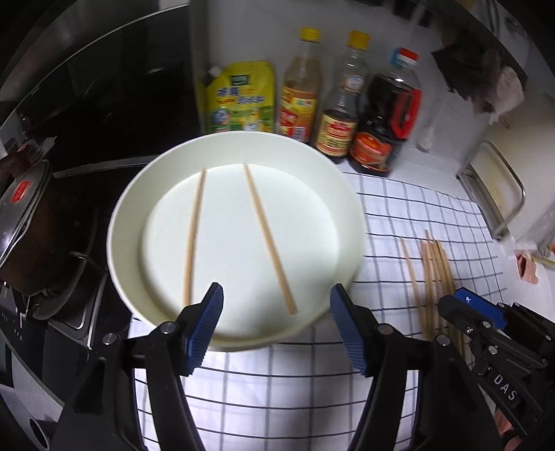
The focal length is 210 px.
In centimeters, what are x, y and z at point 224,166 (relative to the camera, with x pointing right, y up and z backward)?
(-8.4, 10.6, -32.1)

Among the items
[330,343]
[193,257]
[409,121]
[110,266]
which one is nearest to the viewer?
[110,266]

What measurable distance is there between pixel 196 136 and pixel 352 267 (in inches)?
13.14

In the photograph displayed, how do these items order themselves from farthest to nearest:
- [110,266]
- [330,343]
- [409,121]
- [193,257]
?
[409,121] → [193,257] → [330,343] → [110,266]

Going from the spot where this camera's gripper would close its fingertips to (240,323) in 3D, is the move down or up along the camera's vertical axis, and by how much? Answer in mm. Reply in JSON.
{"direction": "down", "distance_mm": 57}

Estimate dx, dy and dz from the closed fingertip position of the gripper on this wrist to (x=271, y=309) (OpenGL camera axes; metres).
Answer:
(-0.006, -0.045, -0.081)

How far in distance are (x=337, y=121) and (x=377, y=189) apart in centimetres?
13.6

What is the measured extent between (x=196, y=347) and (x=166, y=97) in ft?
1.207

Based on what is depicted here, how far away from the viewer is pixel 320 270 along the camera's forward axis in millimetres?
240

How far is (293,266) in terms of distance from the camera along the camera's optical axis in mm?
241

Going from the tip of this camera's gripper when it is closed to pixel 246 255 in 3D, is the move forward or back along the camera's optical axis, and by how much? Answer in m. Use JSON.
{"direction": "forward", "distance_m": 0.113}

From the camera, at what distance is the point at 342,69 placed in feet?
0.788

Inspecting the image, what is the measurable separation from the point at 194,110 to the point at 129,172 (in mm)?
193

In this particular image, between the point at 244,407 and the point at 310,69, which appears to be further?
the point at 310,69

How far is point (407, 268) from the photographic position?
0.273m

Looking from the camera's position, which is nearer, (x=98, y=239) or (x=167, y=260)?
(x=167, y=260)

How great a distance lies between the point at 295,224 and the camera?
0.273 m

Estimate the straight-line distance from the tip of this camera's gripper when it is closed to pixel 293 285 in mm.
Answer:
101

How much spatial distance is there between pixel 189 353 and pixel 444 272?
14.79 inches

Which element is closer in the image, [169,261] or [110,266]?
[110,266]

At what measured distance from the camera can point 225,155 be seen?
31.1 cm

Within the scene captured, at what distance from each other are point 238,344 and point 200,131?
13.42 inches

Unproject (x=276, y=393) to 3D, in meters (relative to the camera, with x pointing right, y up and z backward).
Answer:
(0.000, -0.170, -0.179)

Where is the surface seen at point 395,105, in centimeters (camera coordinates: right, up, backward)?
(19.4, 20.8, -26.1)

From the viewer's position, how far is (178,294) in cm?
21.1

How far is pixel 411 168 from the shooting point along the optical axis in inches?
16.52

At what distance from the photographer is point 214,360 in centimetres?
19.4
